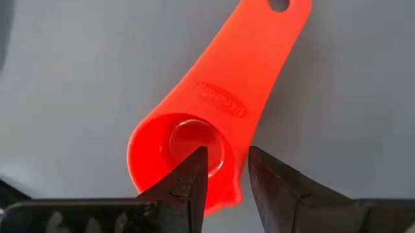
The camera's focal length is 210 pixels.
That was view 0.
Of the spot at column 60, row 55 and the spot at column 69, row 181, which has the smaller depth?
the spot at column 60, row 55
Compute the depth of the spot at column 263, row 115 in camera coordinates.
0.125 meters
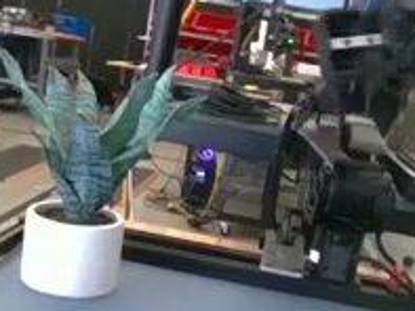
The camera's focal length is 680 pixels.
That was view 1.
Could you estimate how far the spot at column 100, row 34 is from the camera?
4.688 meters
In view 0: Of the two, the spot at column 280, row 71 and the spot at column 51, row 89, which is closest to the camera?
the spot at column 280, row 71
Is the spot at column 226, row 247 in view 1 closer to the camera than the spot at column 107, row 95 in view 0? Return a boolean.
false
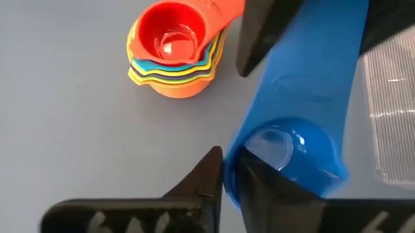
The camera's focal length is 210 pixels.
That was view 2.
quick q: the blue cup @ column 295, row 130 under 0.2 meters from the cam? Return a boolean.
true
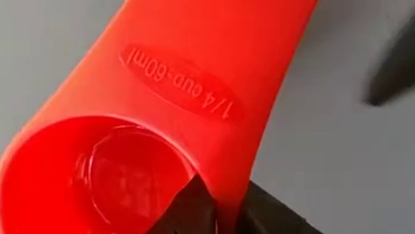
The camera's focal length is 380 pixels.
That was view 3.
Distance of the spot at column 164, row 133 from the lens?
0.078 meters
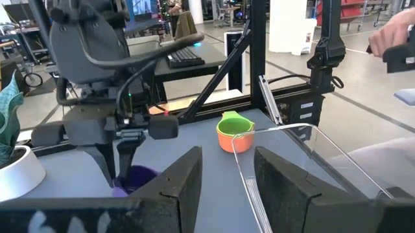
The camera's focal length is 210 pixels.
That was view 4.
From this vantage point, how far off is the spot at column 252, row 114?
0.627 meters
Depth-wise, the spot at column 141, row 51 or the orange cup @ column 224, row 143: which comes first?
the orange cup @ column 224, row 143
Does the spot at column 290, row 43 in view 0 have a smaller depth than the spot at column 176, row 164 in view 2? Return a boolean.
true
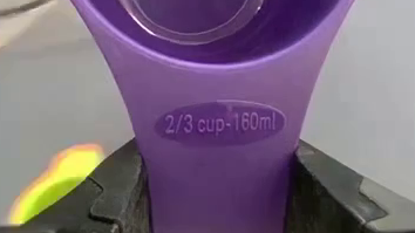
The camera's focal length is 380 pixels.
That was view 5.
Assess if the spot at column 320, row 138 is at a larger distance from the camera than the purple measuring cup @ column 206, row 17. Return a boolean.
true
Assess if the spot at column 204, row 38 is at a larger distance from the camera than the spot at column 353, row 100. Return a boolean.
false
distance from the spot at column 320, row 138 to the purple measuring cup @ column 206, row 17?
0.124 meters
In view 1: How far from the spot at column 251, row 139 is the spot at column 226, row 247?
0.322 meters
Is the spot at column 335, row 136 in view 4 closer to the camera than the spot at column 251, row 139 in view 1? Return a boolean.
false
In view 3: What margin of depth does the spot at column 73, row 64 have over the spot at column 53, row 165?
0.139 meters
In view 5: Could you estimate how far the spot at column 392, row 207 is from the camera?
0.067 meters
